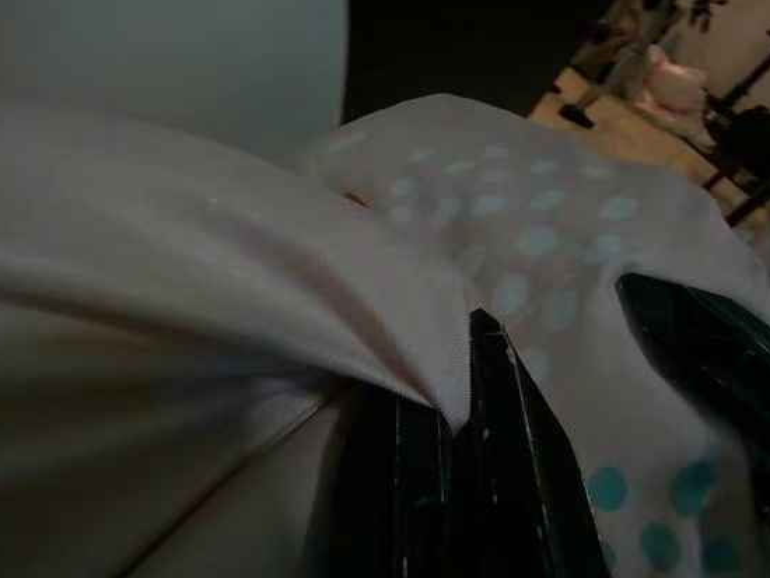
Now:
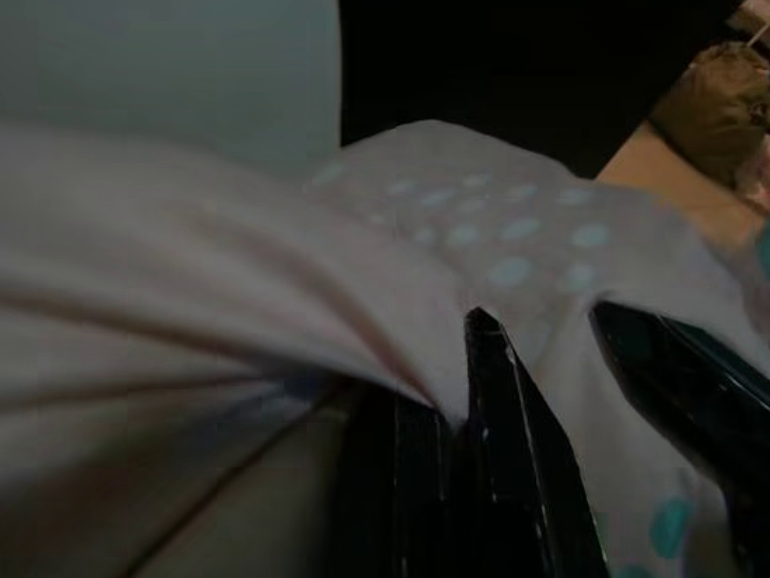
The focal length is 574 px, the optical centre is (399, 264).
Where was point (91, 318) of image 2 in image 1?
moved
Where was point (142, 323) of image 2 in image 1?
moved
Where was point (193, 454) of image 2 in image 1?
moved
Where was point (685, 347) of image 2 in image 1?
moved
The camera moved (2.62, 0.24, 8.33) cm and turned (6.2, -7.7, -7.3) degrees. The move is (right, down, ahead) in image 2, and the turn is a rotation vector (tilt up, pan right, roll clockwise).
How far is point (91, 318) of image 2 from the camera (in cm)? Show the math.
In image 1: it moved, so can't triangulate
Estimated depth ≈ 7.5 cm
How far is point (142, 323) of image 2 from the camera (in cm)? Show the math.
In image 1: it moved, so can't triangulate
Estimated depth ≈ 7.5 cm
